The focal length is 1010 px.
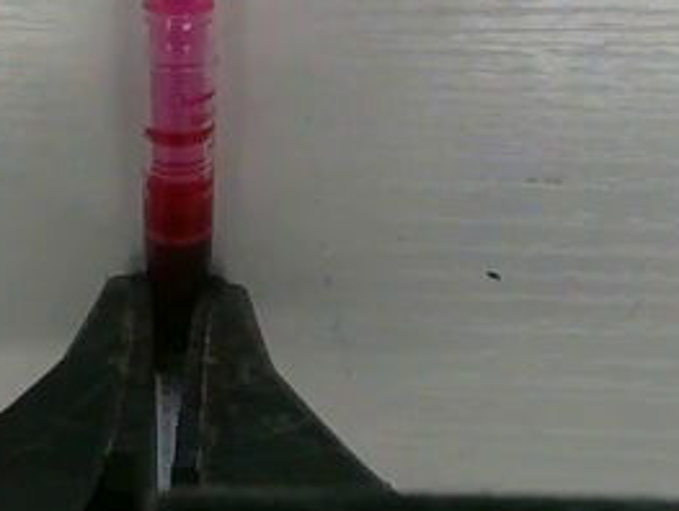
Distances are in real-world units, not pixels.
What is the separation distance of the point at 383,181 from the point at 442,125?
0.038 feet

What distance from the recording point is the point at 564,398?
16.6cm

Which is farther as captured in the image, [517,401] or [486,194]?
[517,401]

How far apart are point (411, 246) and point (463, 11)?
0.117 ft

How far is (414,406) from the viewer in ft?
0.54

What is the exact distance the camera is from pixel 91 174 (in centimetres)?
13.8

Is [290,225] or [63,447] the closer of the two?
[63,447]

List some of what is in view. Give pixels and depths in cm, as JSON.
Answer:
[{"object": "maroon pen", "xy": [179, 89], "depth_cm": 12.7}]

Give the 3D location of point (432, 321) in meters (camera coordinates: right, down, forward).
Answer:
(0.014, 0.010, 0.156)

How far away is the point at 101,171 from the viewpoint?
5.46 inches

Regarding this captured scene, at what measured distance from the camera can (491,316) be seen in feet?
0.51

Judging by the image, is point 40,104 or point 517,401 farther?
point 517,401

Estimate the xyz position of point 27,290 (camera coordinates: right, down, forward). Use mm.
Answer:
(-47, 5, 148)

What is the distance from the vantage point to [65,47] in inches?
5.04

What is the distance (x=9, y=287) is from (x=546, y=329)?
8.1cm

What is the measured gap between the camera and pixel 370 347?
0.16 meters

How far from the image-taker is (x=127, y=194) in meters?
0.14
